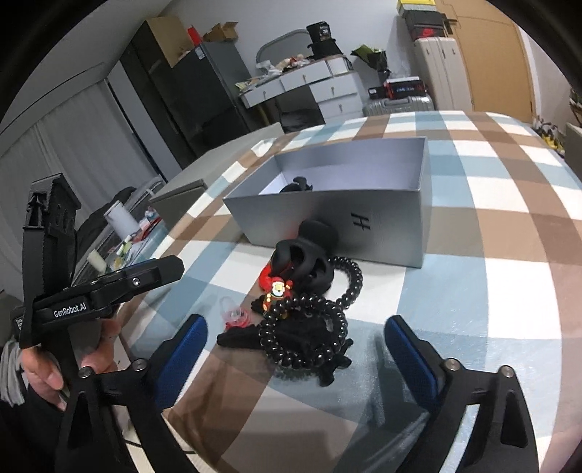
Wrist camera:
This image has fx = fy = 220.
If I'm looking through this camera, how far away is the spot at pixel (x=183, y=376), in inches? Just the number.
3
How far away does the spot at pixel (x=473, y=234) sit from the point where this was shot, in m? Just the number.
0.14
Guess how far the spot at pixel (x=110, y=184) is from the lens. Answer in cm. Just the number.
217
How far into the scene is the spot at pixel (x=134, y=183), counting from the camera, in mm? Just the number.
2480
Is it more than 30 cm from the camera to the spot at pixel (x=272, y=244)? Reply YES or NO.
NO
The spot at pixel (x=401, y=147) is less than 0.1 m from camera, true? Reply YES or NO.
NO
